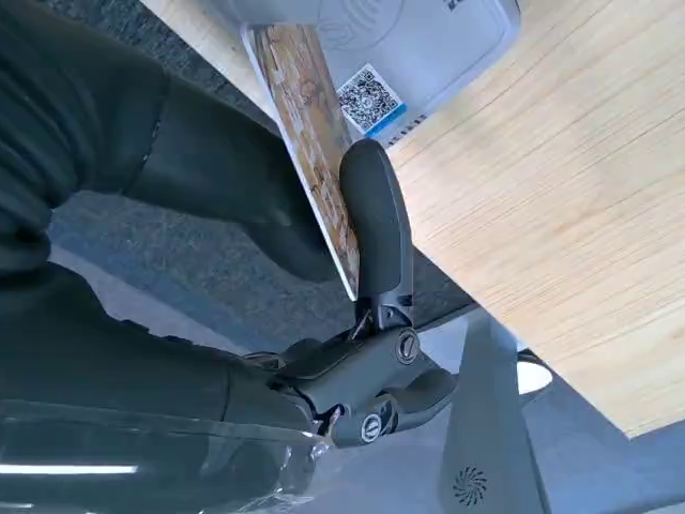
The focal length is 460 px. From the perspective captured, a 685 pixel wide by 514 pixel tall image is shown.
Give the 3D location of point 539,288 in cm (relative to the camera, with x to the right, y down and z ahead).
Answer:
(13.3, 2.1, 30.4)

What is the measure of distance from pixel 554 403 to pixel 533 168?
6.427 ft

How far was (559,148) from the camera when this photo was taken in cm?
23.2

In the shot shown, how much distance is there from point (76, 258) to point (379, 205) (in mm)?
1625

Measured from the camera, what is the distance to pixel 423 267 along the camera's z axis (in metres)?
1.304

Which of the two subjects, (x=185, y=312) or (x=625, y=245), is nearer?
(x=625, y=245)

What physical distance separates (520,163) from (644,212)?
0.089 meters

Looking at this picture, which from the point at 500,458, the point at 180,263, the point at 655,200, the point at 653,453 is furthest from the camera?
the point at 653,453

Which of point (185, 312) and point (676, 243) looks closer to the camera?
point (676, 243)

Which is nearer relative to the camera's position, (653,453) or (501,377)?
(501,377)

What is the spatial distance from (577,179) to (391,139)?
114 millimetres

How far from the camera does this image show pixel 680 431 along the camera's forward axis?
2.061 m

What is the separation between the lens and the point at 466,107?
219mm

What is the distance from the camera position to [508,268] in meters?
0.290

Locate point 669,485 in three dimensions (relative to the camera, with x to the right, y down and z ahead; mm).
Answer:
(1883, 1319, 2508)

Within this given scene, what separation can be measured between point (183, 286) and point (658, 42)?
1.583 metres

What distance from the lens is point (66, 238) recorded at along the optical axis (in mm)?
1481

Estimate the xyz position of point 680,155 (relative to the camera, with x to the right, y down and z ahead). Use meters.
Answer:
(0.180, -0.054, 0.233)

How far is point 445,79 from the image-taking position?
0.187 metres

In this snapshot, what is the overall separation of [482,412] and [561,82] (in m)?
1.177

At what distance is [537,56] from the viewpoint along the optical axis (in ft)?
0.661

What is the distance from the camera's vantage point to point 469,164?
240 mm

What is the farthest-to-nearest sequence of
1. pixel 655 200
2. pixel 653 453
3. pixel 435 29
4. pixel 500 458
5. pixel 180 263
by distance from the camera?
pixel 653 453 → pixel 180 263 → pixel 500 458 → pixel 655 200 → pixel 435 29
